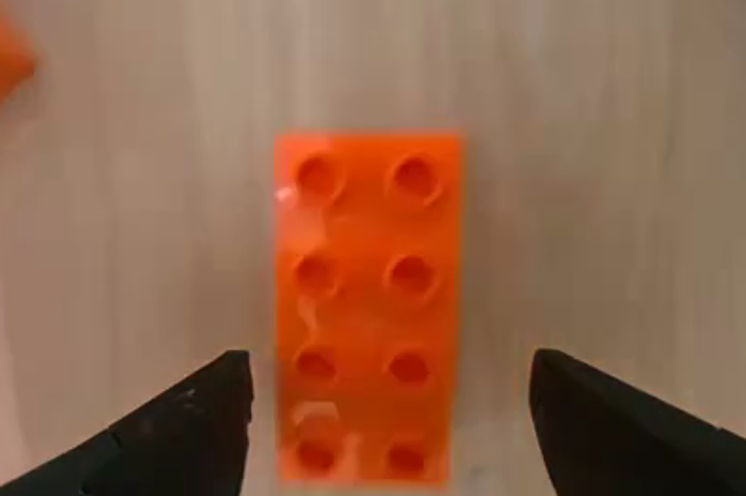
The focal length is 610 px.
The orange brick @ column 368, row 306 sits 18 mm from the gripper's fingertips.
